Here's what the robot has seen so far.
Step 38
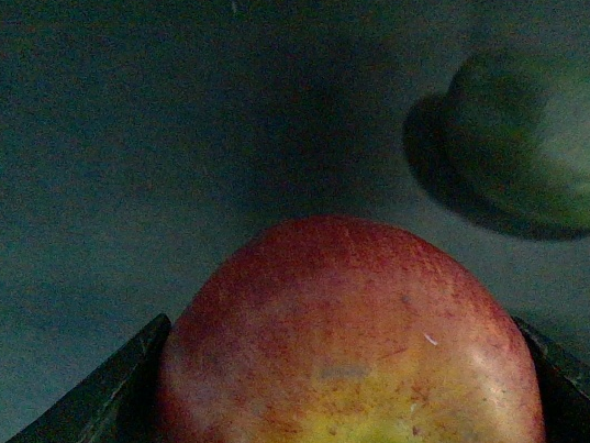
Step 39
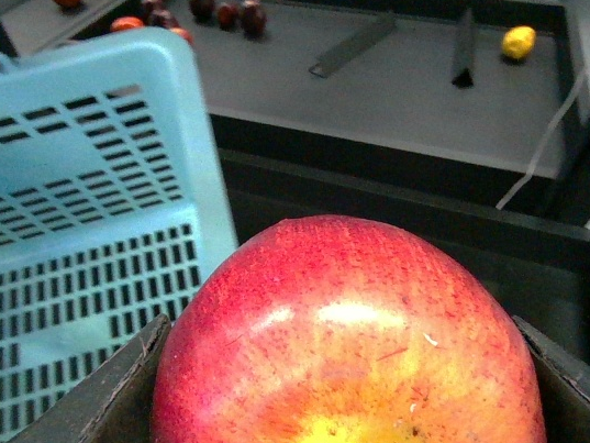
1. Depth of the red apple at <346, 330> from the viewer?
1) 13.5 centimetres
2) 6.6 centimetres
2)
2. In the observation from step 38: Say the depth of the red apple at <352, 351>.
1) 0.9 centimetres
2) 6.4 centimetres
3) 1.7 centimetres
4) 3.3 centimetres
2)
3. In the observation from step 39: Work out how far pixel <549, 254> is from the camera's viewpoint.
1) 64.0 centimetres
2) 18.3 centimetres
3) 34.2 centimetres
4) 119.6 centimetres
1)
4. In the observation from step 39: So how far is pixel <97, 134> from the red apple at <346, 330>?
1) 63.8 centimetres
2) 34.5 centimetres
2)
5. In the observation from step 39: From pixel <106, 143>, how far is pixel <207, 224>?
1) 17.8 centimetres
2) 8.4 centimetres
1)
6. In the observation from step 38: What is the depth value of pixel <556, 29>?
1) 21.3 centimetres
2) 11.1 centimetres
1)
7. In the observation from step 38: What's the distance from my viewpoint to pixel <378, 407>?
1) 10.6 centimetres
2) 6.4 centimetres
2)
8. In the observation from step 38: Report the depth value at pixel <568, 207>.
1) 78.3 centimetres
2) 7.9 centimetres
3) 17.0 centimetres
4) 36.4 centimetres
3)
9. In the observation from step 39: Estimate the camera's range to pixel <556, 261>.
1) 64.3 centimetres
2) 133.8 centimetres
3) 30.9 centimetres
1)
